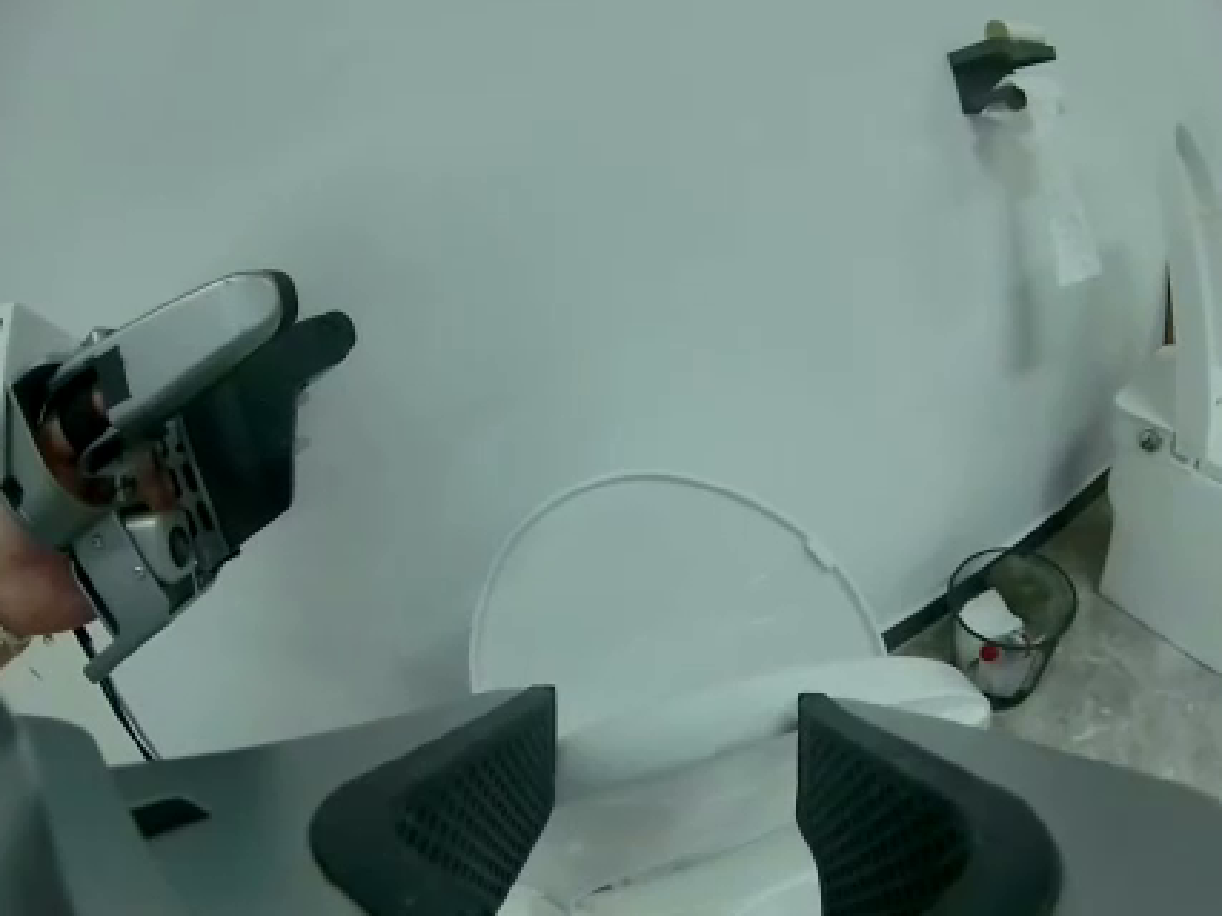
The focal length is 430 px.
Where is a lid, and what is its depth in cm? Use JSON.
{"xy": [648, 585], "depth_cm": 30.3}
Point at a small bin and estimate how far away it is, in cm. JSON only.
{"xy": [1034, 602], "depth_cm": 78.3}
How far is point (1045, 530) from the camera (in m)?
0.92
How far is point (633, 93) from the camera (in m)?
0.38
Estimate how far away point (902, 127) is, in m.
0.45
